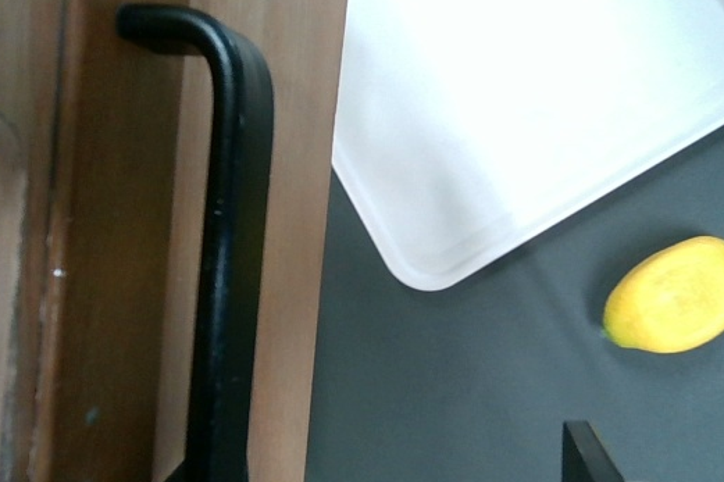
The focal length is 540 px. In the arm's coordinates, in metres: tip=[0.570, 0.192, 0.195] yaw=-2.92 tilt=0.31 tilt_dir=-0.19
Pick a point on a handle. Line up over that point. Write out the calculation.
Handle: pixel (171, 31)
Going straight down, the gripper lands at: (509, 323)
Error right in the image: about -0.026 m
Error up in the image: about 0.099 m
Image right, in the arm's axes = (cos(yaw), sin(yaw)) = (cos(-2.92), sin(-2.92)) = (-0.976, -0.220)
Image up, in the arm's axes = (-sin(yaw), cos(yaw)) = (0.220, -0.976)
Move = error right * image right + error up * image up = -0.026 * (-0.976, -0.220) + 0.099 * (0.220, -0.976) = (0.047, -0.091) m
New position = tip + move = (0.570, 0.192) + (0.047, -0.091) = (0.617, 0.101) m
Length of the move = sqrt(0.047^2 + (-0.091)^2) = 0.102 m
Already lined up (within 0.02 m)? 0.102 >= 0.02, so no
